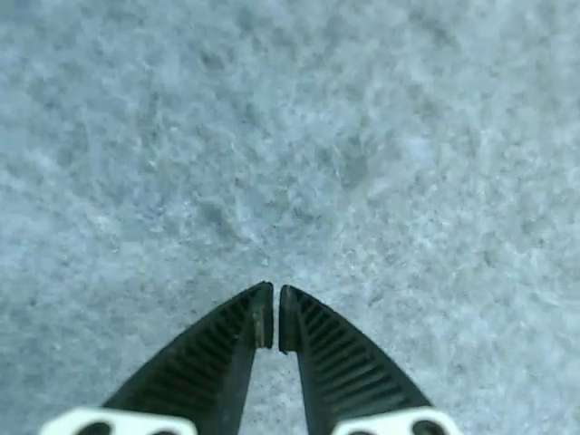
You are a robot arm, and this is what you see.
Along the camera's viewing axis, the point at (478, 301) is 0.14 m out.
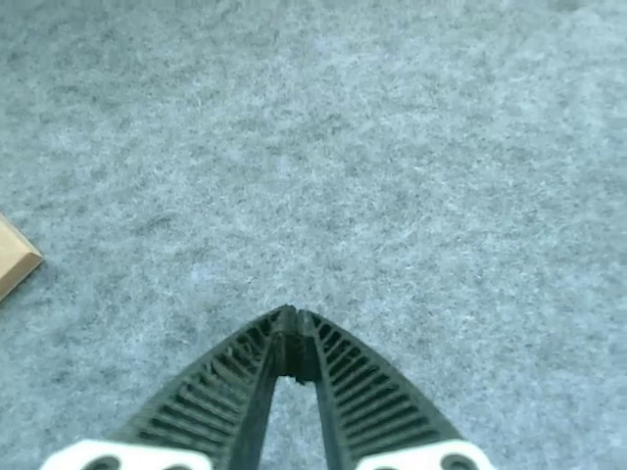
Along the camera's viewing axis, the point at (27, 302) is 0.17 m out.
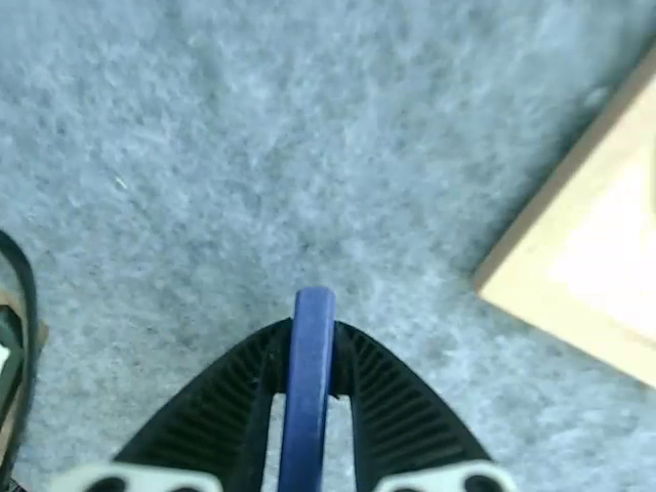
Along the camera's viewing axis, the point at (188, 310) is 0.12 m out.
